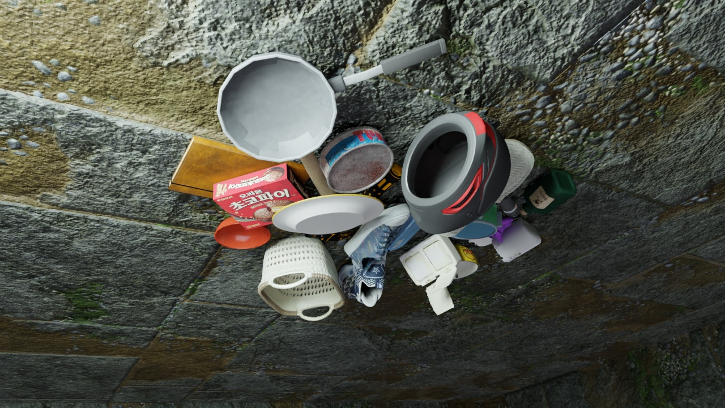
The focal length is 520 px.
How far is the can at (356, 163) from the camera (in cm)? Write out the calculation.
Opposite edges: (324, 175), (388, 145)
Actual span ≈ 12.8 cm
Span in pixels = √((388 - 324)² + (175 - 145)²) = 71 px
Distance = focal length · actual span / span in pixels = 520 · 12.8 / 71 = 93.7 cm
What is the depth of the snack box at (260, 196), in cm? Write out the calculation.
Opposite edges: (222, 208), (301, 185)
Actual span ≈ 16.2 cm
Span in pixels = √((301 - 222)² + (208 - 185)²) = 82 px
Distance = focal length · actual span / span in pixels = 520 · 16.2 / 82 = 102.7 cm
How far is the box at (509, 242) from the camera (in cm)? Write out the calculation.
Opposite edges: (470, 241), (541, 239)
Actual span ≈ 17.9 cm
Span in pixels = √((541 - 470)² + (241 - 239)²) = 71 px
Distance = focal length · actual span / span in pixels = 520 · 17.9 / 71 = 131.1 cm
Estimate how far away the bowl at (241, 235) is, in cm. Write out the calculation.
Opposite edges: (217, 227), (267, 242)
Actual span ≈ 11.6 cm
Span in pixels = √((267 - 217)² + (242 - 227)²) = 52 px
Distance = focal length · actual span / span in pixels = 520 · 11.6 / 52 = 116.0 cm
